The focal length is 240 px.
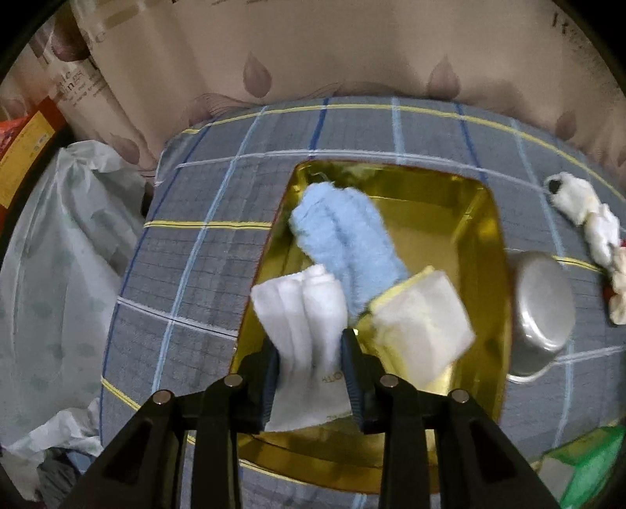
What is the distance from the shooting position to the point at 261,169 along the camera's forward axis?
27.0 cm

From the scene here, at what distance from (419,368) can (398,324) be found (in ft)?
0.115

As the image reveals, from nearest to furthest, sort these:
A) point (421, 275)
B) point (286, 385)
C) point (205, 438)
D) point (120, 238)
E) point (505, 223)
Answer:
point (205, 438) < point (286, 385) < point (421, 275) < point (505, 223) < point (120, 238)

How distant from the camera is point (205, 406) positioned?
0.061 m

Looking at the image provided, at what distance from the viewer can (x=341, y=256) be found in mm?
175

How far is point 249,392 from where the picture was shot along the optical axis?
0.075 meters

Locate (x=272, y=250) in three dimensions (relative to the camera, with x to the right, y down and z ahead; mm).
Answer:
(-27, -14, 178)

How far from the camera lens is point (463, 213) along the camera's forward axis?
19.6cm

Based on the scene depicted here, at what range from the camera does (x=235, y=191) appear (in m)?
0.263

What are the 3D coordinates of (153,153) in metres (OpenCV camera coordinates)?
(-0.291, -0.217, 0.341)

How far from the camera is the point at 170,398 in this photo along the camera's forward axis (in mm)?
63

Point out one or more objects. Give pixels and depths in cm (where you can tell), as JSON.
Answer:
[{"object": "white-and-yellow sponge", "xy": [421, 320], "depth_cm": 14.1}, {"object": "gold box", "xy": [493, 274], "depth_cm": 14.6}, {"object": "folded white cloth", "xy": [305, 333]}, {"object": "bed", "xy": [187, 243], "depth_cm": 24.6}, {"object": "fluffy blue cloth", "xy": [344, 234], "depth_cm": 17.5}, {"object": "steel bowl", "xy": [544, 309]}]

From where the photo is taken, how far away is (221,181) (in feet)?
0.906

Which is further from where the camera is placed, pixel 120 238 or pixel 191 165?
pixel 120 238

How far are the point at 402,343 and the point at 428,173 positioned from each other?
14.0 centimetres

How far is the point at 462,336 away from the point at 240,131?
0.381 m

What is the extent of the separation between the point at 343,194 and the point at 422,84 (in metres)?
0.258

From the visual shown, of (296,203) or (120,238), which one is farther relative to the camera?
(120,238)
